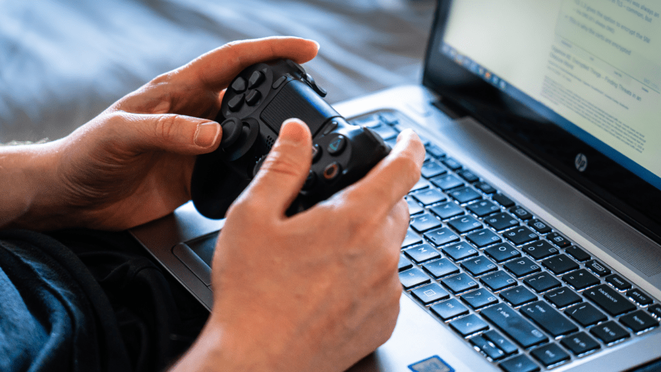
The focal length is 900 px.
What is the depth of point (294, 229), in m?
0.595
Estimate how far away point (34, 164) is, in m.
0.775
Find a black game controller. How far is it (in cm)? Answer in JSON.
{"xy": [263, 129], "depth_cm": 69.9}
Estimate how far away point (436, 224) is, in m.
0.776
